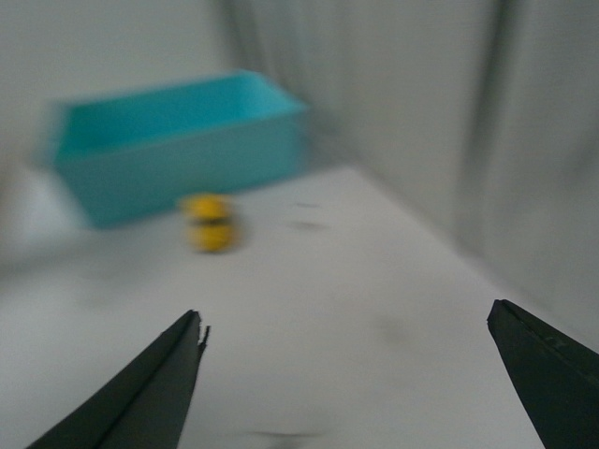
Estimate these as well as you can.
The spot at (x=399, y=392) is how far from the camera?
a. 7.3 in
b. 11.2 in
b
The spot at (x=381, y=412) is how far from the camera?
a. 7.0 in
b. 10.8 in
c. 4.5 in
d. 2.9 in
b
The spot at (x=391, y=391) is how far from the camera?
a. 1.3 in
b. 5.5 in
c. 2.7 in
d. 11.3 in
d
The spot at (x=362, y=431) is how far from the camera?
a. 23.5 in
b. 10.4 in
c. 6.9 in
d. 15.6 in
b
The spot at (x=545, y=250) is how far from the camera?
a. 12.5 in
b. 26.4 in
a
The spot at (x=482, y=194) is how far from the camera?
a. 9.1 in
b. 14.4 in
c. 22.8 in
b
